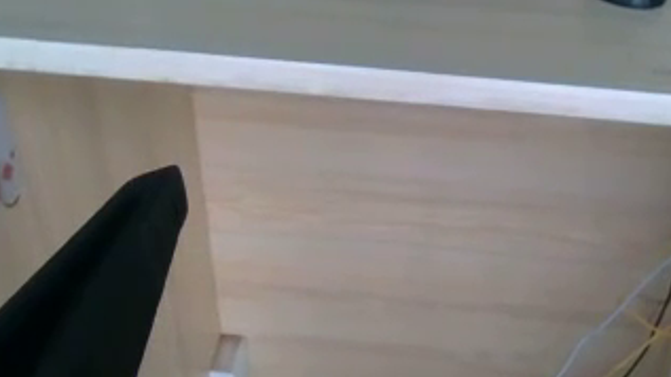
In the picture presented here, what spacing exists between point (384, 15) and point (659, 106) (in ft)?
0.562

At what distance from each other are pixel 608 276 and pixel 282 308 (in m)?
0.503

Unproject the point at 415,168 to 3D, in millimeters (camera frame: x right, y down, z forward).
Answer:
(109, -25, 916)

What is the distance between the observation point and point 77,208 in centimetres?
63.5

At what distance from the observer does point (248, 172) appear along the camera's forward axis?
953 millimetres

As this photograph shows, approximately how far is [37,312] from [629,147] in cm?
86.7

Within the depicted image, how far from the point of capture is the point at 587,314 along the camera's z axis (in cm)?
101.8

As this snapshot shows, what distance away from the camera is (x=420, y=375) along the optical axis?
1.145 m

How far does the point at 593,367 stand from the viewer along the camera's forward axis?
3.501 feet

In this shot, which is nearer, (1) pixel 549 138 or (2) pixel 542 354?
(1) pixel 549 138

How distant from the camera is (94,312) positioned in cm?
9.7

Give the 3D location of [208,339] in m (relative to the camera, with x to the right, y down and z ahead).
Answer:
(-0.194, 0.237, 1.082)

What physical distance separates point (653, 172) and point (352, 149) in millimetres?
397

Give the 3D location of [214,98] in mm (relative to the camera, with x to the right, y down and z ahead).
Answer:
(-151, -113, 900)

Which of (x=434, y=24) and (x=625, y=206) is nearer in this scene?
(x=434, y=24)

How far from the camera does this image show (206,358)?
1080 millimetres

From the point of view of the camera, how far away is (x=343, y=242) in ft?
3.290

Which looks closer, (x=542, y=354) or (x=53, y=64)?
(x=53, y=64)

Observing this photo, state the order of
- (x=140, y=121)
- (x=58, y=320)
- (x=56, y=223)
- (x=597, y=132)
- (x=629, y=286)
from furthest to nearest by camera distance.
(x=629, y=286), (x=597, y=132), (x=140, y=121), (x=56, y=223), (x=58, y=320)

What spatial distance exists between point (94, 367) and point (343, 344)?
3.472ft

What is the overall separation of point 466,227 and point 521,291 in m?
0.147

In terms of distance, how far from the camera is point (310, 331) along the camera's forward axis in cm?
112.0

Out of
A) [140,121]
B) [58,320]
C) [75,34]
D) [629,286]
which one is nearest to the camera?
[58,320]
